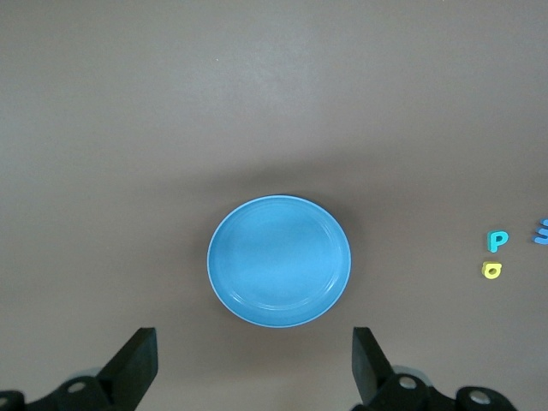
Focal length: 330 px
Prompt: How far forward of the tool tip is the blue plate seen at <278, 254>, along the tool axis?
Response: 30.6 centimeters.

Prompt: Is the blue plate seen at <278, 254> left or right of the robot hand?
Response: Right.

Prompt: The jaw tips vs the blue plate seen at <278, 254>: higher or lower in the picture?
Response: Lower.

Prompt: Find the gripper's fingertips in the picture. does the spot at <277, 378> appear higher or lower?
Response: Lower.

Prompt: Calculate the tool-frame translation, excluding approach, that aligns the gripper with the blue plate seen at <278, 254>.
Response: Right by 1.3 centimeters / down by 2.9 centimeters.

